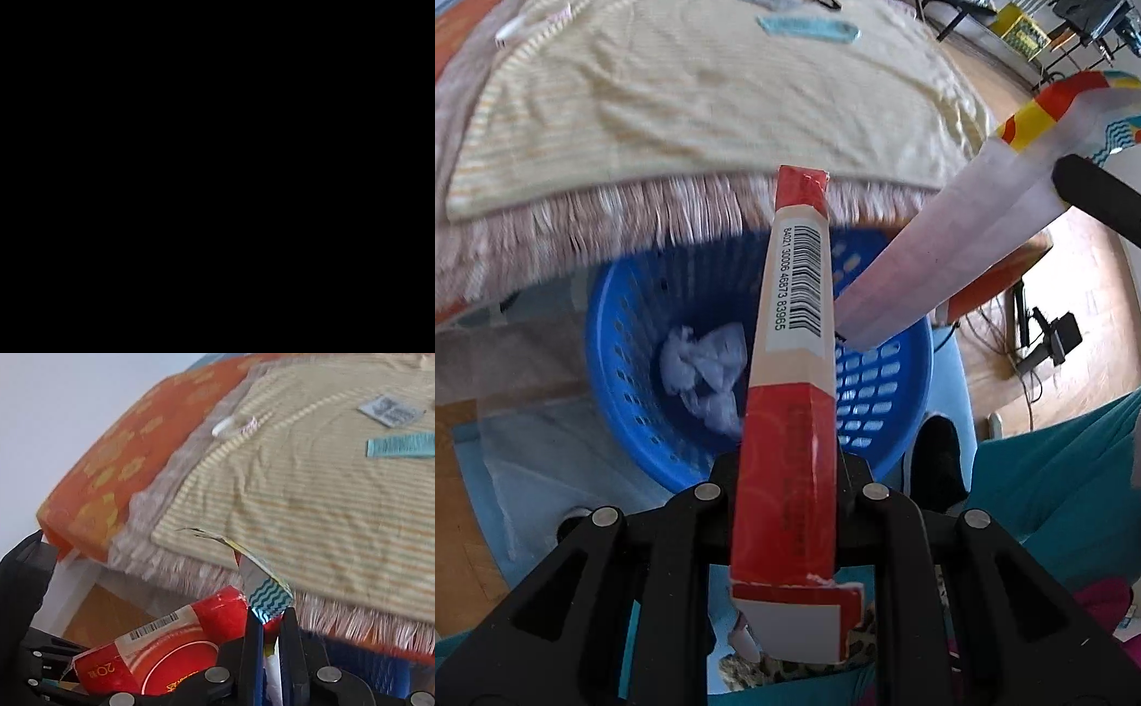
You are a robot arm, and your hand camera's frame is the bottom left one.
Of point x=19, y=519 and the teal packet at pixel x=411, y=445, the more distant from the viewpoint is point x=19, y=519.
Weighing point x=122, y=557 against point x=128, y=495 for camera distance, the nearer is point x=122, y=557.
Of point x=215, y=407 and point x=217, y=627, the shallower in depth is point x=217, y=627.
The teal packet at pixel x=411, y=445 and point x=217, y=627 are two hundred seventy-five millimetres apart.
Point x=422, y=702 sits fifty-four millimetres from the camera.
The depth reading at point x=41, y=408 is seven hundred thirty-seven millimetres.
